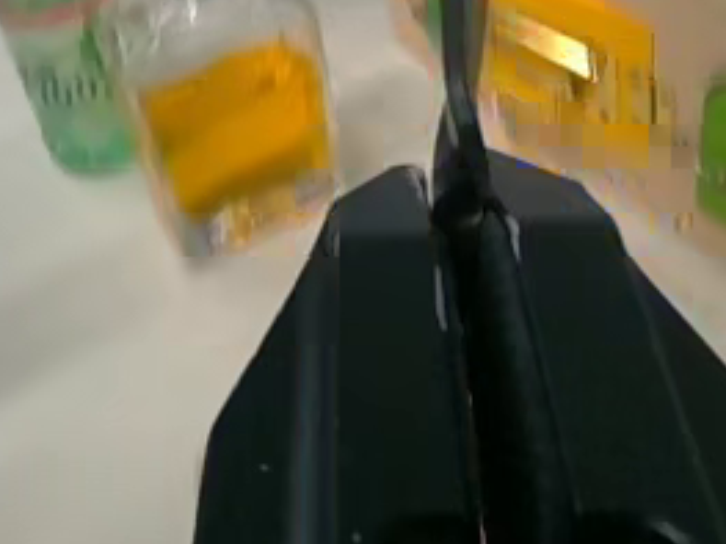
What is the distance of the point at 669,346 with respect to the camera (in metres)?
0.071

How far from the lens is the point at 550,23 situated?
461mm

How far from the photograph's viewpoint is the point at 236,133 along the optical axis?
18.86 inches

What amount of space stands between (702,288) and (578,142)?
0.085 metres

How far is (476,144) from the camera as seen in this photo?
0.085 meters

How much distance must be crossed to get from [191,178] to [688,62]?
0.218m

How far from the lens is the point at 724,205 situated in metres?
0.429

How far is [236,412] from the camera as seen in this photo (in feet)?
0.235

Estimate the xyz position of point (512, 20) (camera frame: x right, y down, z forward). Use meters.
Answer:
(0.067, -0.114, 0.482)

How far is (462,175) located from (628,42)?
36.7 cm

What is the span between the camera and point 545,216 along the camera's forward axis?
0.079 metres

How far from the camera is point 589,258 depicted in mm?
76

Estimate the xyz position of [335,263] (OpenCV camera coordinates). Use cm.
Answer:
(-0.2, -0.1, 7.5)

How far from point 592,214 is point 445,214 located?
1.1cm

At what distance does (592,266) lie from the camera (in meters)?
0.075

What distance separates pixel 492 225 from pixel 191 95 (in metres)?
0.397

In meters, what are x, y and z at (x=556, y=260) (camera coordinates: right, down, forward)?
(0.013, -0.001, 0.075)

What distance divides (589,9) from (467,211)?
0.379 metres
